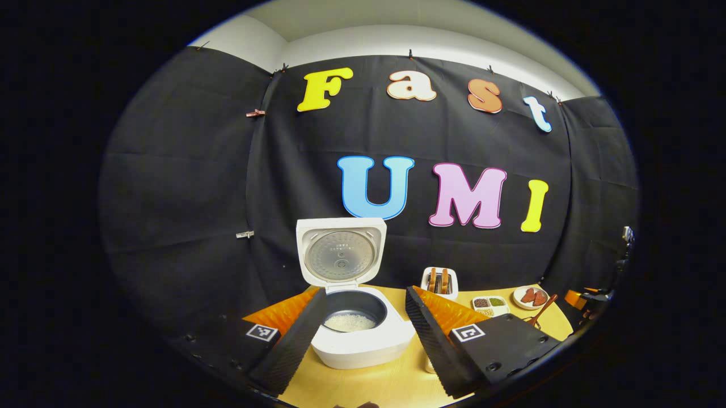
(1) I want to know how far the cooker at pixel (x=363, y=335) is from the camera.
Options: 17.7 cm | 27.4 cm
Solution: 27.4 cm
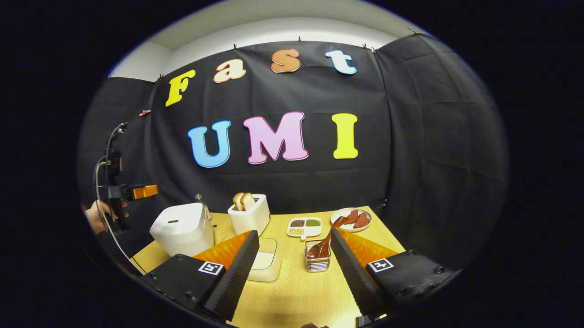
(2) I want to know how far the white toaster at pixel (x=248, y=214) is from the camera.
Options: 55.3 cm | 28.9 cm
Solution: 55.3 cm
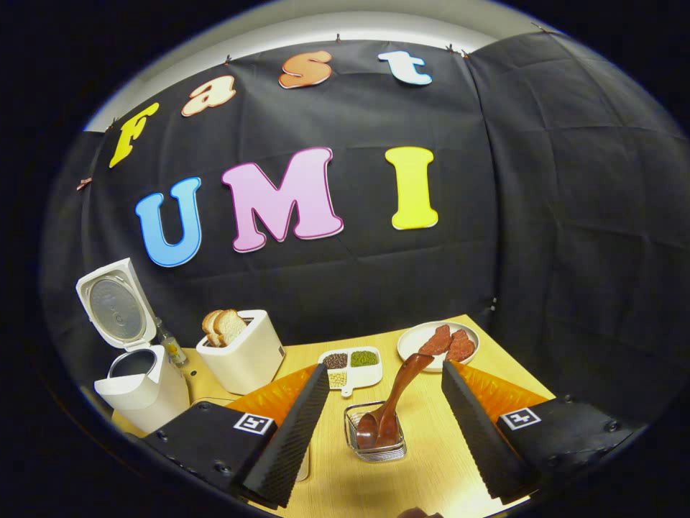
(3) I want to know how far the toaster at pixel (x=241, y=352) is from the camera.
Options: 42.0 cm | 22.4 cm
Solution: 42.0 cm
